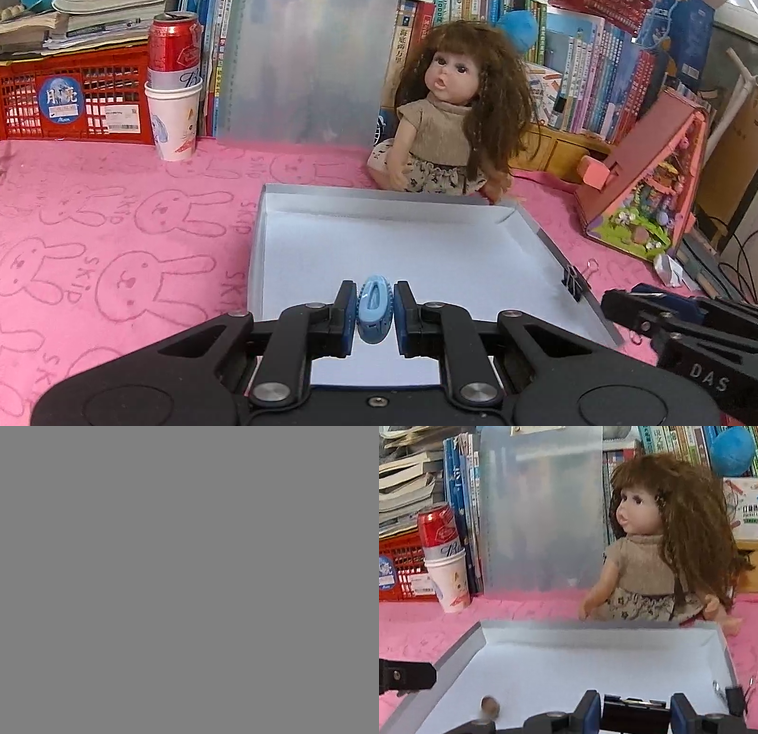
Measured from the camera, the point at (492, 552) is 0.61m away.
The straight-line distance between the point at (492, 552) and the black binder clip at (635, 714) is 0.52m.
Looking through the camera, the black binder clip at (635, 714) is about 0.12m away.
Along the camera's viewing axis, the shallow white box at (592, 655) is 0.39m out.
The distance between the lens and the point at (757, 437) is 0.46m.
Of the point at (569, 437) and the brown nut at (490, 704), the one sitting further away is the point at (569, 437).
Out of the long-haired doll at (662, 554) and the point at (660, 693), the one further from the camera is the long-haired doll at (662, 554).
